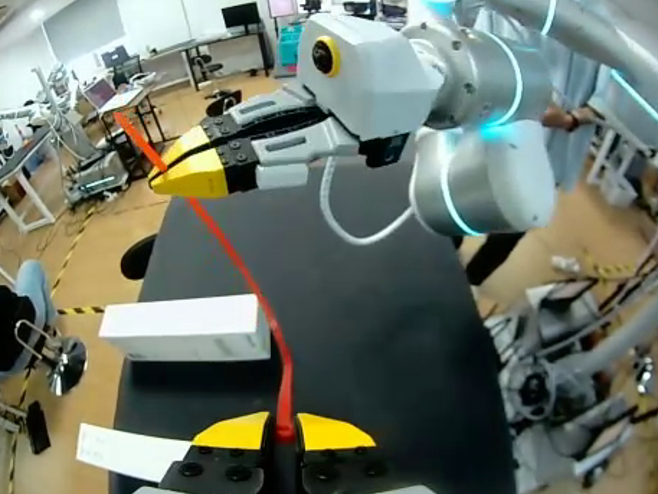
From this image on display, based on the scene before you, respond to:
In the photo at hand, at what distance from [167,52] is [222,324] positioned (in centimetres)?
493.8

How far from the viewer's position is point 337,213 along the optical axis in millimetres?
709

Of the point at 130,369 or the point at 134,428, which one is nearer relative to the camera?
the point at 134,428

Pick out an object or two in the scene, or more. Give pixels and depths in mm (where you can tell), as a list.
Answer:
- thin red tape [284,391]
- black bench [399,333]: 508 mm

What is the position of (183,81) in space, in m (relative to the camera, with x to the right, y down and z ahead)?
(-2.279, -2.863, 4.135)

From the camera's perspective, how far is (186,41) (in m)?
3.81

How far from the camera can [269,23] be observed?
363.6 centimetres

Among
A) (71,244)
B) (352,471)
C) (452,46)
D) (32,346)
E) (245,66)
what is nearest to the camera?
(352,471)

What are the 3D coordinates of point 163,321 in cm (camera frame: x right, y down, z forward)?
(-24.8, 10.9, 40.0)

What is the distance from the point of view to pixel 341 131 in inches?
7.37

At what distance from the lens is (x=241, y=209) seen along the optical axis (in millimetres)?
729

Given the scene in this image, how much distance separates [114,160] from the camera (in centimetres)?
208.2

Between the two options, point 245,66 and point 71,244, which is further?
point 245,66

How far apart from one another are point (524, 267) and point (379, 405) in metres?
1.64

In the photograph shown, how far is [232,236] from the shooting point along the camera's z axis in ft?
2.19

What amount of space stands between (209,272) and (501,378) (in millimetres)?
1206

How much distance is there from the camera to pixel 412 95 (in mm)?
168

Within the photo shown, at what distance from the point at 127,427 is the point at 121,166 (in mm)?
2533
